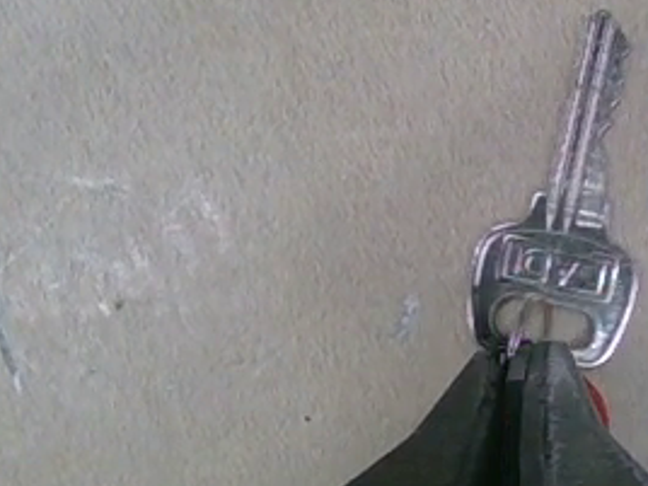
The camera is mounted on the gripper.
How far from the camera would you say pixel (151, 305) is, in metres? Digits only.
0.161
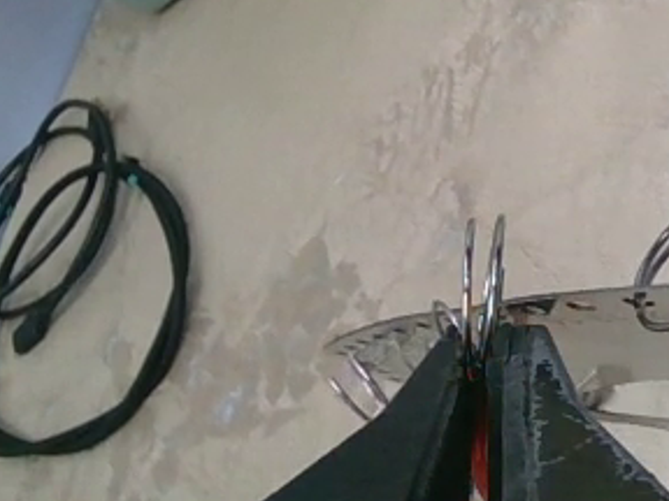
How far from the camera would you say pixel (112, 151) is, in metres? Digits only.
0.623
